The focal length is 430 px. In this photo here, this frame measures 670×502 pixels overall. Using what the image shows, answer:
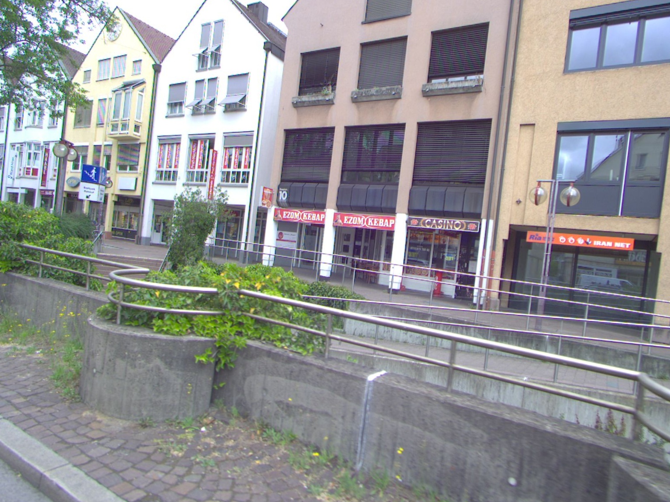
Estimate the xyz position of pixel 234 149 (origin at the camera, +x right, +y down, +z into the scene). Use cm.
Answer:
(-575, -566, 2559)

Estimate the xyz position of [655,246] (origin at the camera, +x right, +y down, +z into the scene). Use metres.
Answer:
(10.75, -0.16, 13.92)

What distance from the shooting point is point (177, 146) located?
1127 inches

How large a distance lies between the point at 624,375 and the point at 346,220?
11115 mm

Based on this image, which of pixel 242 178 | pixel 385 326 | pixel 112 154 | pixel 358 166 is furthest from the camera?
pixel 112 154

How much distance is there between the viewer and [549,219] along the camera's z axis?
44.6ft

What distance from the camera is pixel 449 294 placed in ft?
58.3

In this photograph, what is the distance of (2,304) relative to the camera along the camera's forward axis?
5.84m

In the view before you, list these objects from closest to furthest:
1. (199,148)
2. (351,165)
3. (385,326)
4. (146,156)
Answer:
(385,326)
(351,165)
(199,148)
(146,156)

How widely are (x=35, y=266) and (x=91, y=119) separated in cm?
3336

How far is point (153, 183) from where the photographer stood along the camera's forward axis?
96.9 ft

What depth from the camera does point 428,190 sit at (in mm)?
16076

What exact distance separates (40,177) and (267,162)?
2507cm

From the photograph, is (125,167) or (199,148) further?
(125,167)

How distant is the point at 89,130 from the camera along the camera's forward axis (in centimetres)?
3425

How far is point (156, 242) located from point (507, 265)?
26223 millimetres

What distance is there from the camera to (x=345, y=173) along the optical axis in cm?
1882

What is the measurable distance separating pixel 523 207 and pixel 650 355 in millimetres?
6127

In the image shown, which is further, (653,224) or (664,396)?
(653,224)

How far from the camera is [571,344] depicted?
1013 centimetres

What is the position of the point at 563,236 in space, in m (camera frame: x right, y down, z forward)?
(7.28, -0.46, 13.39)

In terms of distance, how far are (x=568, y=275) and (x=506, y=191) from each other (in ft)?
13.4

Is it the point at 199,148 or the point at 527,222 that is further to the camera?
the point at 199,148
